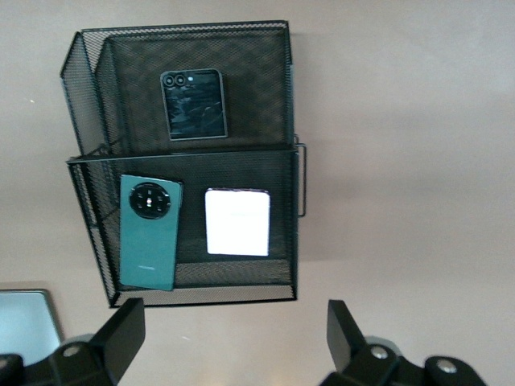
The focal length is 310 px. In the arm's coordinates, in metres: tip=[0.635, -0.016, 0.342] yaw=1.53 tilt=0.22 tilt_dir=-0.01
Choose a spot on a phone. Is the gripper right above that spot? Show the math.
Phone: pixel (150, 200)
Spot straight below the gripper: (248, 159)
Gap right in the picture ≈ -0.113 m
Gap up in the picture ≈ -0.017 m
Picture right, in the arm's axes = (cos(yaw), sin(yaw)) = (cos(1.53), sin(1.53)) = (0.041, 0.999)
Picture up, in the arm's axes = (-sin(yaw), cos(yaw)) = (-0.999, 0.041)
Move = gap right × picture right + gap up × picture up = -0.113 × (0.041, 0.999) + (-0.017) × (-0.999, 0.041) = (0.012, -0.114) m
Goal = tip + move = (0.635, -0.016) + (0.012, -0.114) = (0.647, -0.130) m
Length of the move = √(0.012² + (-0.114)²) = 0.115 m
Lined up (within 0.02 m)? 0.115 ≥ 0.02, so no
